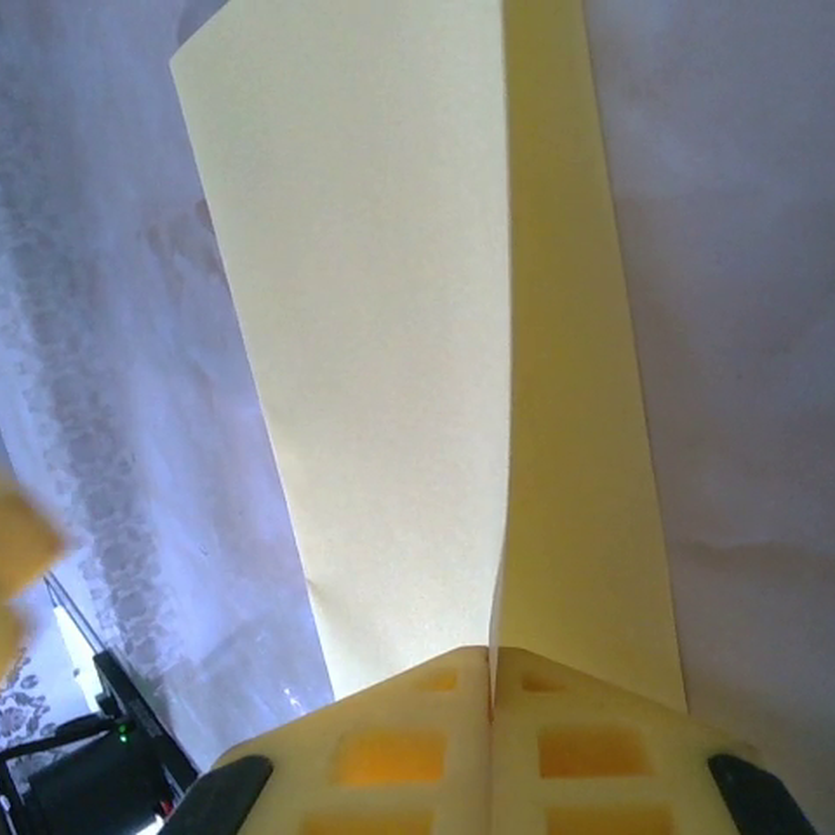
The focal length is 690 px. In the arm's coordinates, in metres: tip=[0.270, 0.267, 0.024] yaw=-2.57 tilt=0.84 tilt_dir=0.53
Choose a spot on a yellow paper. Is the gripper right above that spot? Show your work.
Yellow paper: at (348, 126)
Where the gripper would land: (535, 650)
Offset right in the picture: about -0.042 m
Offset up in the picture: about 0.069 m
Picture right, in the arm's axes = (cos(yaw), sin(yaw)) = (cos(-2.57), sin(-2.57)) = (-0.841, -0.541)
Picture up, in the arm's axes = (-sin(yaw), cos(yaw)) = (0.541, -0.841)
Move = offset right * picture right + offset up * picture up = -0.042 * (-0.841, -0.541) + 0.069 * (0.541, -0.841) = (0.073, -0.035) m
Goal = tip + move = (0.270, 0.267) + (0.073, -0.035) = (0.343, 0.232) m
Distance to move = sqrt(0.073^2 + (-0.035)^2) = 0.081 m
Lined up (within 0.02 m)? 0.081 >= 0.02, so no
